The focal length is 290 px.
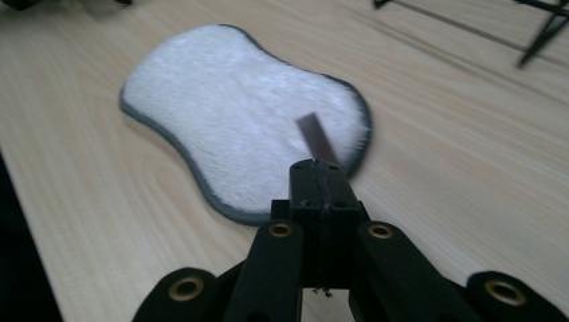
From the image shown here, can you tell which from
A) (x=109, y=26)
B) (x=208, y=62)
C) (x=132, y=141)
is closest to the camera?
(x=132, y=141)

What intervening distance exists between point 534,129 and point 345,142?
0.095 m

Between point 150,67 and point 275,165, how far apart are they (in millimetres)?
129

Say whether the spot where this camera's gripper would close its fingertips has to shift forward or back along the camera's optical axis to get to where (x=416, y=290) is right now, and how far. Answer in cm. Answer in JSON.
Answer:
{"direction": "back", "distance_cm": 6.2}

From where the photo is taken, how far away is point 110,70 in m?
0.229

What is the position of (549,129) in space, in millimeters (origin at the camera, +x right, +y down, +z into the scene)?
(133, -16, 145)

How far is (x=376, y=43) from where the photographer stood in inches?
7.83

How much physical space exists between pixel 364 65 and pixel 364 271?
0.153 m

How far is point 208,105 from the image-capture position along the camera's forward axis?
184mm

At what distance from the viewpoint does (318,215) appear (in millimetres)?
75

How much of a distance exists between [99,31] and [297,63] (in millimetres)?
195

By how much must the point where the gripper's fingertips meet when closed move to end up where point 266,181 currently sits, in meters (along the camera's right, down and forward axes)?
(-0.018, 0.004, 0.037)

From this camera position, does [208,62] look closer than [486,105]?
No

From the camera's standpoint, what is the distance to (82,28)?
27.2cm

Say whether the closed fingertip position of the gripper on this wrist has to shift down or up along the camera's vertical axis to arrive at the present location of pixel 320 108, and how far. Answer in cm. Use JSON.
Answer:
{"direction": "up", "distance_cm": 3.7}

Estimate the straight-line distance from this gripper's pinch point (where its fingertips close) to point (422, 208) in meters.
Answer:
0.061

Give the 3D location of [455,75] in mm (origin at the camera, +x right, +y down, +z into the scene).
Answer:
(102, -51, 173)

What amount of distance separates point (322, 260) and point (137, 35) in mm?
259

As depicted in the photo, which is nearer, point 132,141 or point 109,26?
point 132,141

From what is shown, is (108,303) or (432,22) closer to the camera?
(108,303)

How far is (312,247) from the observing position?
77 mm

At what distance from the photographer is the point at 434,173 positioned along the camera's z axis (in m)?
0.142

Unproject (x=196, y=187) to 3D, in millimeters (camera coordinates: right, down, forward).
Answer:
(-47, 14, 158)

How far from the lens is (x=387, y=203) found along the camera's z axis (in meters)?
0.138

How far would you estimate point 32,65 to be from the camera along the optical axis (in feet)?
0.823

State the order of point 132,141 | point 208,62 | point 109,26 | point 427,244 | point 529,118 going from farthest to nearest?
point 109,26, point 208,62, point 132,141, point 529,118, point 427,244

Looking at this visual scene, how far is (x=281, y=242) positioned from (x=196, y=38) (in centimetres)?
20.3
